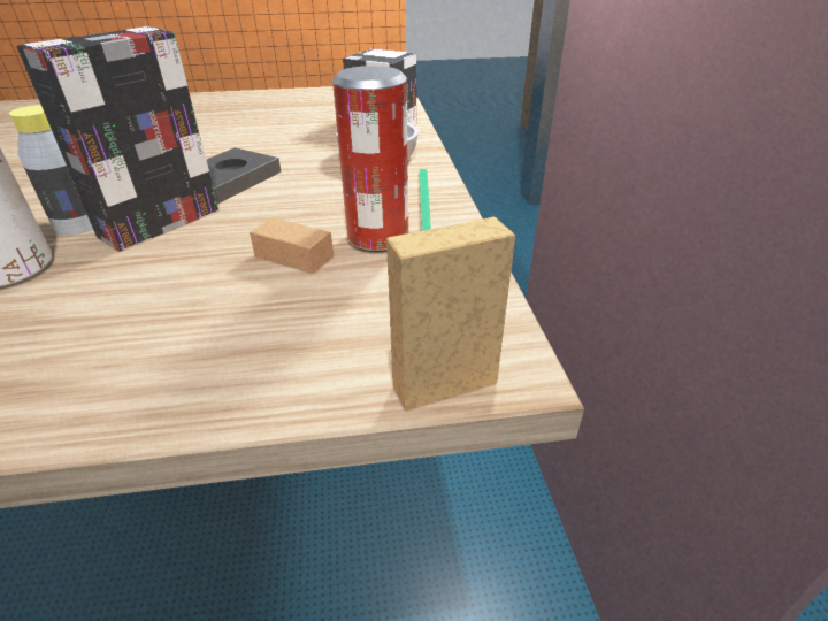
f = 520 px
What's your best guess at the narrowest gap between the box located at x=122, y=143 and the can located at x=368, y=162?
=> approx. 138 millimeters
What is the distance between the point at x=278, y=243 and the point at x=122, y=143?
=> approx. 145 millimeters
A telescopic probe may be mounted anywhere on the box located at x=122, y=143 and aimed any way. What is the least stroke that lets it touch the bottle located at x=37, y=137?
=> approx. 18 millimeters
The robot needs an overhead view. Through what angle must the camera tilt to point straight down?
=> approx. 53°
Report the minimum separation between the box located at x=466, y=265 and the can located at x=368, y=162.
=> approx. 147 millimeters
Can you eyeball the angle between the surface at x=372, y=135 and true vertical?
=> approx. 0°
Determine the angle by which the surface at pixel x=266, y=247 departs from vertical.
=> approx. 0°
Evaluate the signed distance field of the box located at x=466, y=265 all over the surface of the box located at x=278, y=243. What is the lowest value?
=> approx. 140 millimeters
